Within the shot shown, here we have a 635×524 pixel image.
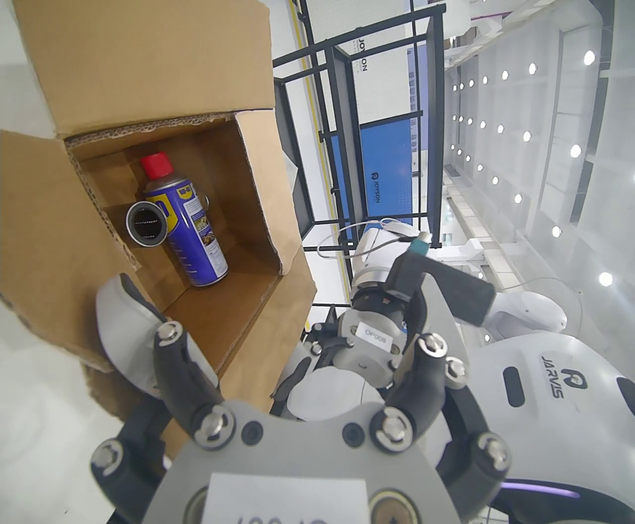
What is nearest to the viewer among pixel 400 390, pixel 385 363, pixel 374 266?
pixel 400 390

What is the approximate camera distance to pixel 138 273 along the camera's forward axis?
12.41 inches

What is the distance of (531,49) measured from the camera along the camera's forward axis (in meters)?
3.835

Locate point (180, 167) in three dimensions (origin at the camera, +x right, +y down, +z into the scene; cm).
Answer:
(-20.1, -16.1, 38.1)

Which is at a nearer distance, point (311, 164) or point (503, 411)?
point (503, 411)

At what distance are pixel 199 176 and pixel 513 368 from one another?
622mm

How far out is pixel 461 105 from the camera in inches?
199.67

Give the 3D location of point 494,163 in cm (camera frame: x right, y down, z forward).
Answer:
(439.5, -237.0, 521.1)

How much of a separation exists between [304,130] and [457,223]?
15.780 feet

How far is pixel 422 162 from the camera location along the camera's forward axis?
106.99 inches

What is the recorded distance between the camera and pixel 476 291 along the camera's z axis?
155mm

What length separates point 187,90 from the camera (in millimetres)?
193

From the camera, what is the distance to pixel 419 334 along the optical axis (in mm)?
86

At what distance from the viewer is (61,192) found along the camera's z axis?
0.121 m

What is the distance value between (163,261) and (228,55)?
276mm

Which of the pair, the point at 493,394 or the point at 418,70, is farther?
the point at 418,70

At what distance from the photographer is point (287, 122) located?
4.023 feet

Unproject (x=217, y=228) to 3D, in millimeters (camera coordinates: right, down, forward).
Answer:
(-170, -74, 465)

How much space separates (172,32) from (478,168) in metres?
7.247

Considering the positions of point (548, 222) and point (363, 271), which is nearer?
point (363, 271)

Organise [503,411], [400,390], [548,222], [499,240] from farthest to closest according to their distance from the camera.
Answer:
[499,240]
[548,222]
[503,411]
[400,390]

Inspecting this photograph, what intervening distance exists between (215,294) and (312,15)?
3.185 m

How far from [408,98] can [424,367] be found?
308.3 centimetres
